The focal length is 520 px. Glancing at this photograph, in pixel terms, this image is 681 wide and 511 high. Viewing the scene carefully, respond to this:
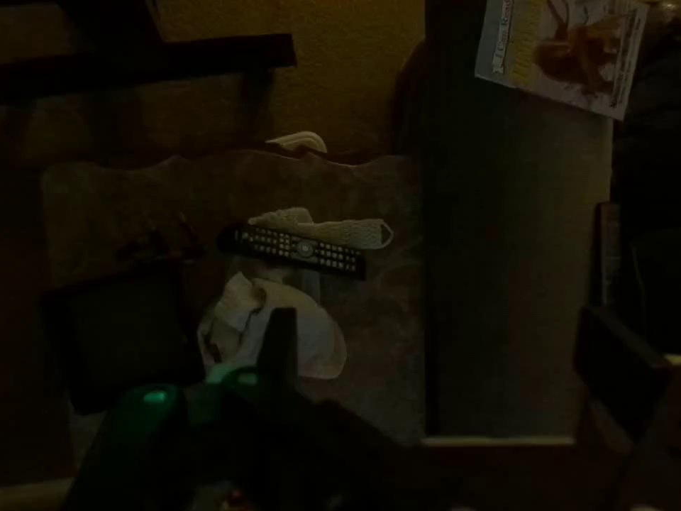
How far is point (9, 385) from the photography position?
1.211 metres

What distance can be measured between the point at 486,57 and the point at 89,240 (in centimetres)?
54.6

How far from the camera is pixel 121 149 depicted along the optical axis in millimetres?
1186

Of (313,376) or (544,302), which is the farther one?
(313,376)

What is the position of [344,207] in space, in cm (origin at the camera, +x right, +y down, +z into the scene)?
(0.6, -6.9, 74.6)

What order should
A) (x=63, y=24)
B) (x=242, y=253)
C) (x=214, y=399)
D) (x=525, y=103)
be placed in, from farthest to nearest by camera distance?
(x=63, y=24), (x=242, y=253), (x=525, y=103), (x=214, y=399)

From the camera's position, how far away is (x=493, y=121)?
60.5 cm

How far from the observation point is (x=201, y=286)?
28.58 inches

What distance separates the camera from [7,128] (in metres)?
1.144

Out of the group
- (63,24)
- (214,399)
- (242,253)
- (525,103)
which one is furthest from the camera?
(63,24)

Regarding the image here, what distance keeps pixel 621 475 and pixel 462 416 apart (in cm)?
68.8

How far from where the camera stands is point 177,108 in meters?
1.193

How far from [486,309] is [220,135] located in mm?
805

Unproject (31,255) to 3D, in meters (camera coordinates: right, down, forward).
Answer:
(-0.703, -0.001, 1.188)

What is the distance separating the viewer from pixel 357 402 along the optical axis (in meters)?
0.786

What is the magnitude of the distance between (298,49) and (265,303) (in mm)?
753

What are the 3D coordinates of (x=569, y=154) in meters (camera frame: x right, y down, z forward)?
(0.265, -0.117, 0.604)

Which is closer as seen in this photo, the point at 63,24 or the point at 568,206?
the point at 568,206

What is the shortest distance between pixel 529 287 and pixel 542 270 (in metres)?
0.026

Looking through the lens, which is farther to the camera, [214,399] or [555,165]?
[555,165]

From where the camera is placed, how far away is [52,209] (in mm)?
682

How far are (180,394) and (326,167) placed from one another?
638 mm

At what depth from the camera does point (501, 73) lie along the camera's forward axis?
1.878 feet
